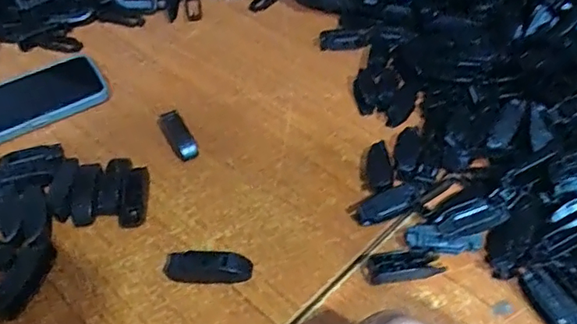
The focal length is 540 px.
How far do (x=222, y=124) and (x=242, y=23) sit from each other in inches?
6.45

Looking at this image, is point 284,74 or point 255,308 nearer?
point 255,308

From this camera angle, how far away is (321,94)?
1.654 feet

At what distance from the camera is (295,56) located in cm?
54.6

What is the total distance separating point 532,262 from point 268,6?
1.352ft

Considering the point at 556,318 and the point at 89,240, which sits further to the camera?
the point at 89,240

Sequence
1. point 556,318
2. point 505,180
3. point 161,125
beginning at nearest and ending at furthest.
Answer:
point 556,318 < point 505,180 < point 161,125

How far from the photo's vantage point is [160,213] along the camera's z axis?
1.351 feet

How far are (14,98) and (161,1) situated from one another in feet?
0.670

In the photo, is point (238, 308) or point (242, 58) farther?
point (242, 58)

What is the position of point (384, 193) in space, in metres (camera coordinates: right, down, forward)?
(0.071, 0.023, 0.397)

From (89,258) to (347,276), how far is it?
0.606 feet

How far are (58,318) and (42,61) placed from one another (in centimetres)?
29.8

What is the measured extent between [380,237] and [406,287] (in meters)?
0.044

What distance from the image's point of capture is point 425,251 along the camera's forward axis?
36.6 centimetres

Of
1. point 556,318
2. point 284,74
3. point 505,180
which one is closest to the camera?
point 556,318

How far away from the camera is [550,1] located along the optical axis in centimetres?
47.0

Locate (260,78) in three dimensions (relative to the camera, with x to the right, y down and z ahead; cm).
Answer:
(-2.7, -8.1, 51.9)

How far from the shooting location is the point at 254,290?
0.362 m

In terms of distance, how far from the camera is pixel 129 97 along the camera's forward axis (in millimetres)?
512

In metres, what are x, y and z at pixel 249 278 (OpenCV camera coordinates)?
(-0.026, 0.079, 0.365)

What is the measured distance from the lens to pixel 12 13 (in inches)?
22.91

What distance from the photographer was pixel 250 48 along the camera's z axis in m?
0.554
